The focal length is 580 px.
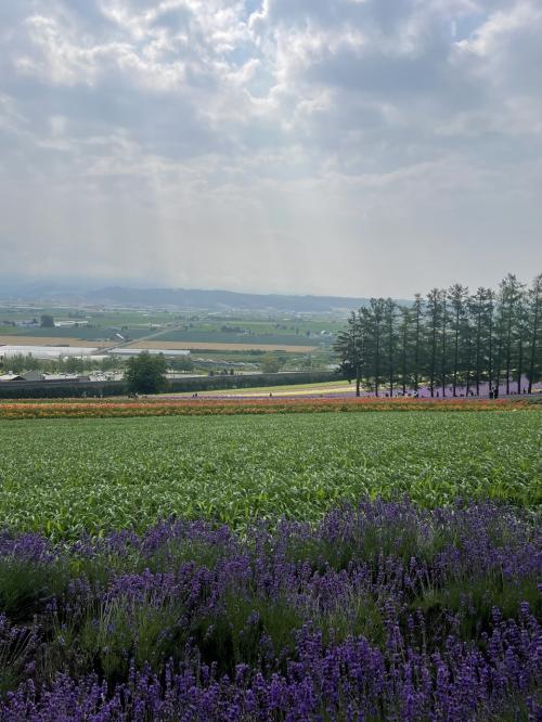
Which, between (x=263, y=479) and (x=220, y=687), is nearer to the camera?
(x=220, y=687)

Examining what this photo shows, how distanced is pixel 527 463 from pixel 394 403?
27118 millimetres

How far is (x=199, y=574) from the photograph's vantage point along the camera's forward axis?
4.99 metres

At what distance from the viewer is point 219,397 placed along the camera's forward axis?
60.9 meters

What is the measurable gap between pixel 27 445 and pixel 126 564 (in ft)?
55.2

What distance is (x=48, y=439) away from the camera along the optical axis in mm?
22344

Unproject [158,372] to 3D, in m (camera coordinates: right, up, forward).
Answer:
(-14.29, -1.45, 73.25)

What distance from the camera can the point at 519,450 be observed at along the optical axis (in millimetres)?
13172

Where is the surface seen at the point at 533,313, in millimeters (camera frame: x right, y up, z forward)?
(28273, 5072, 61875)

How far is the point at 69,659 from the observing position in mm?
3990

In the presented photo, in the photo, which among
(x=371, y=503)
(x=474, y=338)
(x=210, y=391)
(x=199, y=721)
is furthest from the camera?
(x=210, y=391)

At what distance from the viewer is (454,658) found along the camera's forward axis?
152 inches

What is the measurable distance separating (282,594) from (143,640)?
44.0 inches

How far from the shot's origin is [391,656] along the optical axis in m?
3.62

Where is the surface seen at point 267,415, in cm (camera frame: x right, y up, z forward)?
(-23, -333, 3503)

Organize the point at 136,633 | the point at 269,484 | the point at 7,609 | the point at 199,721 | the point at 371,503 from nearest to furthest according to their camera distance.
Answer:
1. the point at 199,721
2. the point at 136,633
3. the point at 7,609
4. the point at 371,503
5. the point at 269,484

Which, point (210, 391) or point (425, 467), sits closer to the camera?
point (425, 467)

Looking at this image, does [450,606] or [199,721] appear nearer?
[199,721]

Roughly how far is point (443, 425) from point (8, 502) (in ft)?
51.1

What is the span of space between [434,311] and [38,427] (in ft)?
159

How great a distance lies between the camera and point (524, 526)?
7.14 metres

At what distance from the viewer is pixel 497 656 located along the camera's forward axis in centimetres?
362

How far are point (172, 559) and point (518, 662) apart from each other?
3.10 metres
